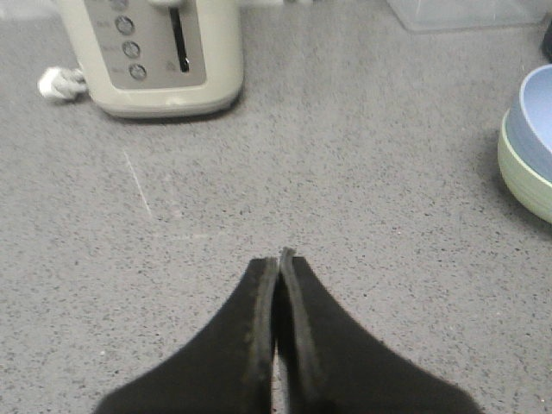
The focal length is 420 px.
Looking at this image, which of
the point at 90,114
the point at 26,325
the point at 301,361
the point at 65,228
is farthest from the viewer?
the point at 90,114

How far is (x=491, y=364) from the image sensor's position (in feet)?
0.86

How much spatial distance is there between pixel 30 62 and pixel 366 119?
0.39 meters

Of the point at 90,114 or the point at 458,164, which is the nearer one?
the point at 458,164

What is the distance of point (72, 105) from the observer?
0.44 meters

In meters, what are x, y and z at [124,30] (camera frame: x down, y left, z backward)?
(-0.126, 0.122, -0.341)

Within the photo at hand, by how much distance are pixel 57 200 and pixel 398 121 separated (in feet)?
1.06

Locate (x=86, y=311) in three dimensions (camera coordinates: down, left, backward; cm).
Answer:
(8.3, 12.8, -28.6)

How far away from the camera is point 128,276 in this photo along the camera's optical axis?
0.30 metres

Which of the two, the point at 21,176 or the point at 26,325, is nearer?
the point at 26,325

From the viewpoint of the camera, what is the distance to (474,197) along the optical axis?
13.94 inches

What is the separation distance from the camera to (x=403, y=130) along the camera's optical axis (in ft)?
1.36

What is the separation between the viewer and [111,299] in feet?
0.96

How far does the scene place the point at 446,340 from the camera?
10.71 inches

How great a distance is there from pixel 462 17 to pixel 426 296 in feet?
1.29

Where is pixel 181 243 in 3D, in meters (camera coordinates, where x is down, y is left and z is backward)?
(0.043, 0.073, -0.324)

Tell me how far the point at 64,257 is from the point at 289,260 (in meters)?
0.26

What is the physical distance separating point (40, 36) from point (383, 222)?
1.612 ft

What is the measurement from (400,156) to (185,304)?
22.9 cm

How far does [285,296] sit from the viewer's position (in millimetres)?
102

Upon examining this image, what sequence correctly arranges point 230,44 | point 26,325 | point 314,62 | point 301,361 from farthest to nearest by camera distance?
point 314,62, point 230,44, point 26,325, point 301,361

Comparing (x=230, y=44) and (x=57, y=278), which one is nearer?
(x=57, y=278)

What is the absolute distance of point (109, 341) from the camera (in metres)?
0.27
